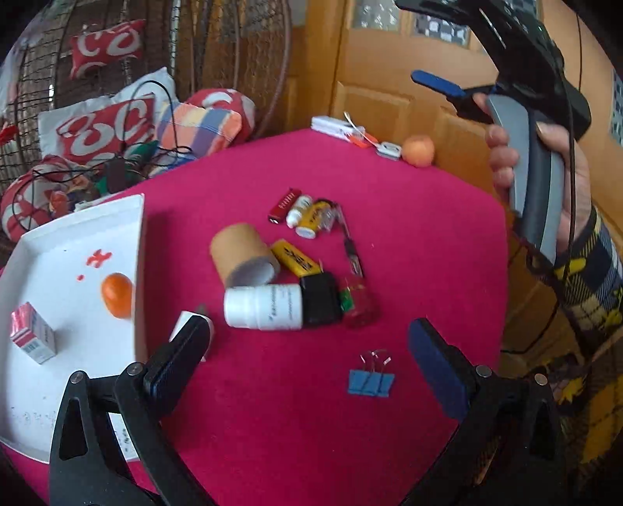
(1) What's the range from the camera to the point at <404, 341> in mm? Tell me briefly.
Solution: Around 195 mm.
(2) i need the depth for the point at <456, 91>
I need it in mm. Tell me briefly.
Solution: Its depth is about 162 mm.
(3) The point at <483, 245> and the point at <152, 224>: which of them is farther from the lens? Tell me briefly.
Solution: My answer is the point at <483, 245>.
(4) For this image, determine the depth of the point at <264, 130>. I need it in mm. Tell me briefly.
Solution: Looks like 550 mm.
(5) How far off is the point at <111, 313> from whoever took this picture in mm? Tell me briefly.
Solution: Depth: 154 mm.
